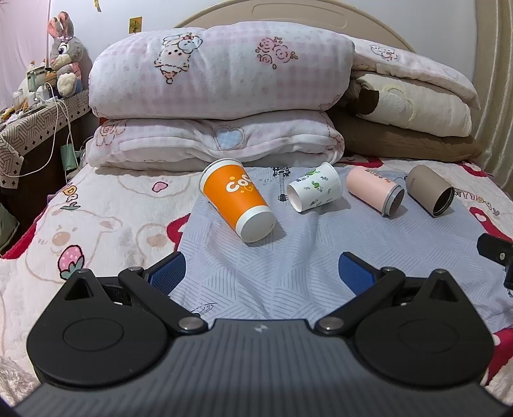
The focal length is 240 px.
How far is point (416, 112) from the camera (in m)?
0.576
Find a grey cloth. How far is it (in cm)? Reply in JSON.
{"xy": [289, 257], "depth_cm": 33.2}
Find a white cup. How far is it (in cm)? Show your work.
Pixel: (316, 191)
Edges: (308, 172), (320, 205)
Size in pixels = √((320 − 308)² + (205 − 172)²) = 35 px
Physical size ≈ 6.2 cm
Depth = focal length × physical size ÷ size in pixels = 240 × 6.2 ÷ 35 = 42.5 cm
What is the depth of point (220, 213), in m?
0.378
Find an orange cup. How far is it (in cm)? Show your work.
Pixel: (236, 197)
Edges: (220, 215), (255, 186)
Size in pixels = √((255 − 220)² + (215 − 186)²) = 45 px
Physical size ≈ 7.1 cm
Depth = focal length × physical size ÷ size in pixels = 240 × 7.1 ÷ 45 = 37.9 cm
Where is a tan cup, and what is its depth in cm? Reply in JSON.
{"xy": [430, 191], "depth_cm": 39.7}
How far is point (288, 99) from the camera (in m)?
0.495
